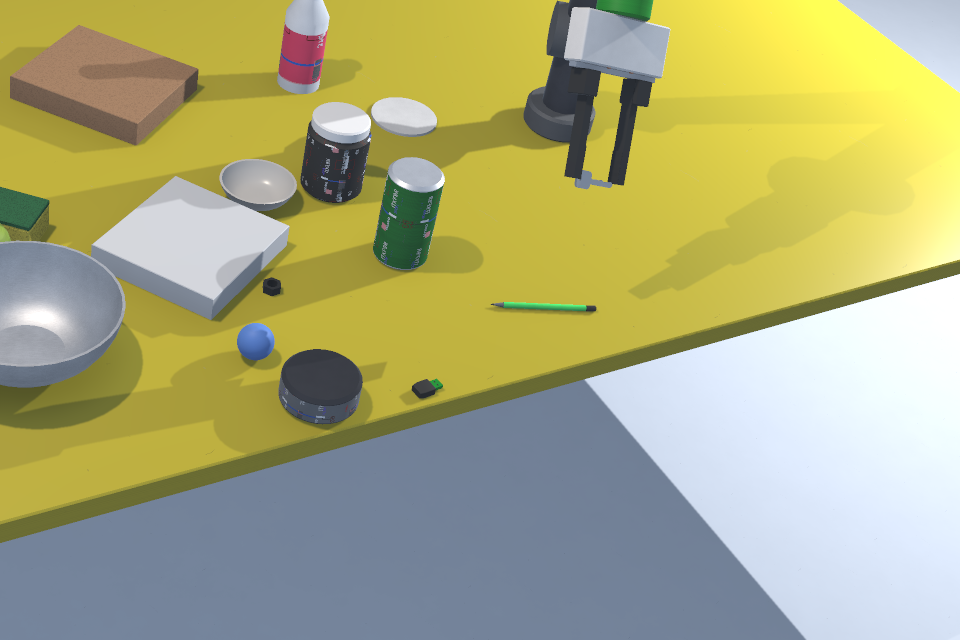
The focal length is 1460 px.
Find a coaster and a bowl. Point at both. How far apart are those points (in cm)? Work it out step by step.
Coaster: at (403, 117), depth ≈ 197.8 cm
Bowl: at (257, 184), depth ≈ 179.4 cm
Difference across the image ≈ 20.1 cm
Depth difference = 197.8 − 179.4 = 18.4 cm
Total distance = √(difference across the image² + depth difference²) = √(20.1² + 18.4²) = 27.3 cm
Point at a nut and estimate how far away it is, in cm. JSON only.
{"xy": [271, 286], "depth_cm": 165.8}
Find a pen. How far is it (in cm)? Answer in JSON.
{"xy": [546, 306], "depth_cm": 172.3}
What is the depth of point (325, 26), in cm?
193.0
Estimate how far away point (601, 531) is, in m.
2.374
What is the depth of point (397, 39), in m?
2.145
